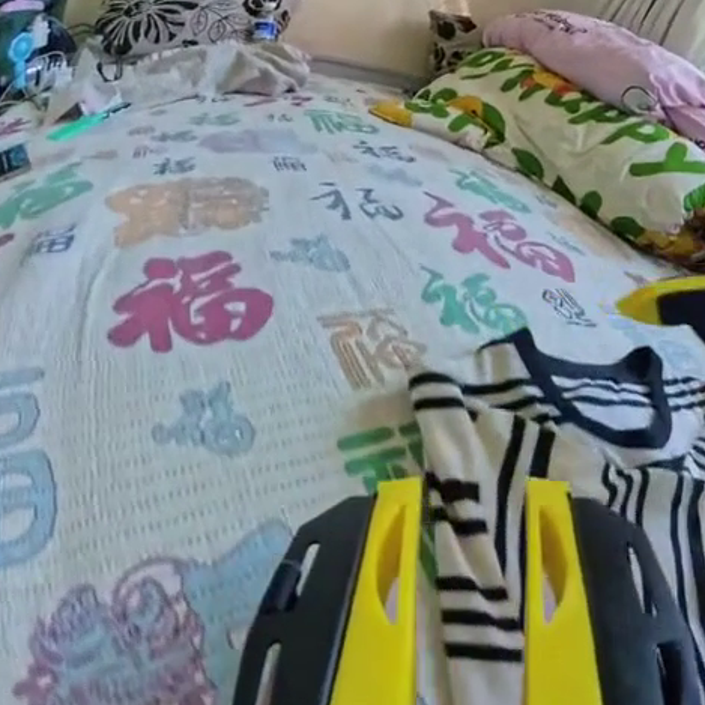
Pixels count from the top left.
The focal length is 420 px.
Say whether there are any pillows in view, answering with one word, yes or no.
Yes
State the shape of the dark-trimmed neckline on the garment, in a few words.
A wide, curved U shape
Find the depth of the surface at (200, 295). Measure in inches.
Its depth is about 13.6 in.
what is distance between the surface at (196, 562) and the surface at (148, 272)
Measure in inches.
I'd say 10.4 in.
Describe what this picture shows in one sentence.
A black and yellow gripper reaches toward a striped garment lying on a bed whose pale cover is printed with colourful Chinese characters, with pillows at the far end.
